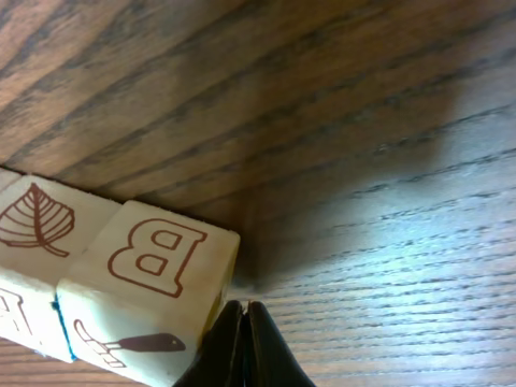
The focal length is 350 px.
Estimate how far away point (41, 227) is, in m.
0.083
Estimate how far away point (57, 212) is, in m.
0.087
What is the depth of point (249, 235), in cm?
9.1
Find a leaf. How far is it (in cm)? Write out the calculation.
Position in the image: (36, 220)
Edges: (3, 211), (74, 225)
Apparent size = √((74 - 3)² + (225 - 211)²) = 72 px
Real size ≈ 1.8 cm
Distance = focal length · real size / apparent size = 350 · 1.8 / 72 = 8.8 cm
